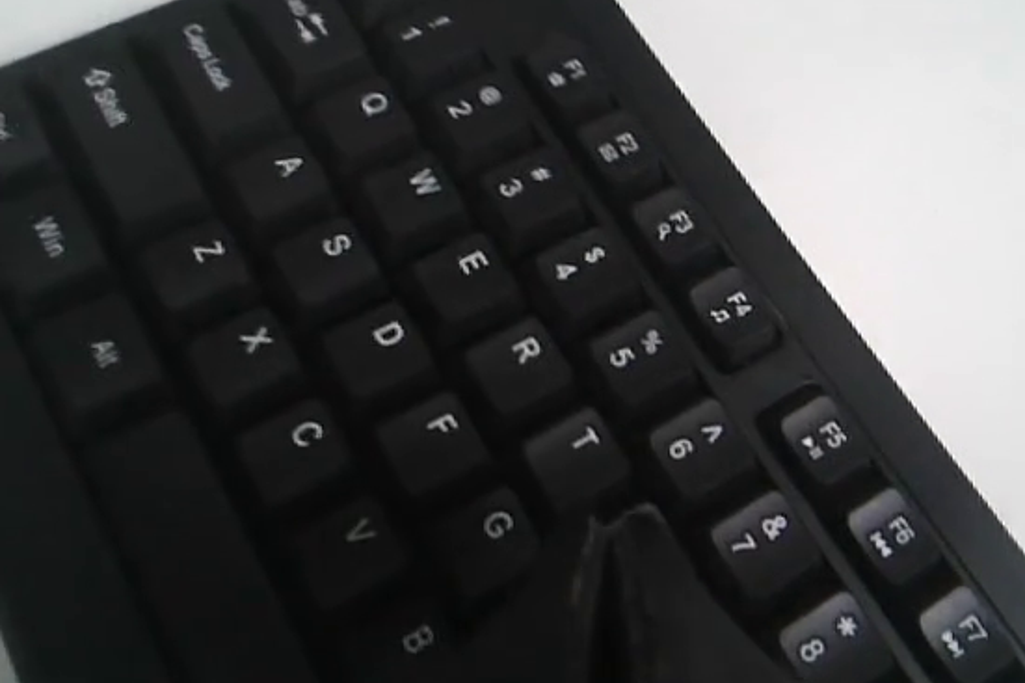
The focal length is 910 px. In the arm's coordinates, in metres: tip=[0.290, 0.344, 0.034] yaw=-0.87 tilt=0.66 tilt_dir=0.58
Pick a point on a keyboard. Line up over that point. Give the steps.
Keyboard: at (391, 274)
Spot straight below the gripper: (587, 635)
Error right in the picture ≈ -0.034 m
Error up in the picture ≈ 0.060 m
Picture right, in the arm's axes = (cos(yaw), sin(yaw)) = (cos(-0.87), sin(-0.87)) = (0.645, -0.764)
Picture up, in the arm's axes = (-sin(yaw), cos(yaw)) = (0.764, 0.645)
Move = error right * picture right + error up * picture up = -0.034 * (0.645, -0.764) + 0.060 * (0.764, 0.645) = (0.024, 0.065) m
New position = tip + move = (0.290, 0.344) + (0.024, 0.065) = (0.314, 0.409) m
Distance to move = sqrt(0.024^2 + 0.065^2) = 0.069 m
Already lined up (within 0.02 m)? 0.069 >= 0.02, so no
